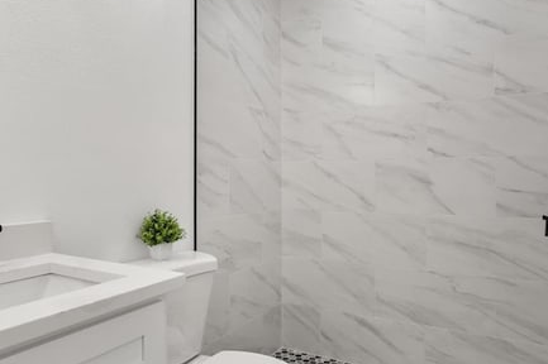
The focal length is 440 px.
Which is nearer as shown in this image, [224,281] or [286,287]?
[224,281]

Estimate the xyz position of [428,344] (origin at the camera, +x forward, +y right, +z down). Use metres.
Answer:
(2.31, 0.81, 0.85)

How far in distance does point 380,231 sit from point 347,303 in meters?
0.47

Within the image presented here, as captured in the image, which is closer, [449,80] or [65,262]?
[65,262]

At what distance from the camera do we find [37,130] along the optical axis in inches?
54.7

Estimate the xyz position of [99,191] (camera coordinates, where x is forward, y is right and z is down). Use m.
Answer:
(1.60, -0.64, 0.04)

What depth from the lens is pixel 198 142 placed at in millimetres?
2089

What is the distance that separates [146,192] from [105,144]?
0.28 meters

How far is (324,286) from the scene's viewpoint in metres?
2.61

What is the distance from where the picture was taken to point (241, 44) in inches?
93.7

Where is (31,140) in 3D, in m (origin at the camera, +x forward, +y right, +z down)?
(1.37, -0.77, -0.13)

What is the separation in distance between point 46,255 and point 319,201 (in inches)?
63.2

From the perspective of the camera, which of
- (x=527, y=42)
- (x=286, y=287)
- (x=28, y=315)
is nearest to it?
(x=28, y=315)

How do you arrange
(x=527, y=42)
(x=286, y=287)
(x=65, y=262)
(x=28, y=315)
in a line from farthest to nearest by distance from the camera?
(x=286, y=287) → (x=527, y=42) → (x=65, y=262) → (x=28, y=315)

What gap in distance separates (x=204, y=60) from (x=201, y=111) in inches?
10.0

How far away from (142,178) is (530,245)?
1.80 meters

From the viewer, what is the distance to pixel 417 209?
7.69 ft

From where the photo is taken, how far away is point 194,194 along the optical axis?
2.06 meters

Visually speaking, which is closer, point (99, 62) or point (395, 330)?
point (99, 62)

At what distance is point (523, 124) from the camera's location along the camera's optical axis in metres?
2.11

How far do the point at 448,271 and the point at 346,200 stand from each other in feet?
2.14

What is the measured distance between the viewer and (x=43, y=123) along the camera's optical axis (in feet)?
4.62

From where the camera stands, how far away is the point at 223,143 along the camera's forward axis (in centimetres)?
225
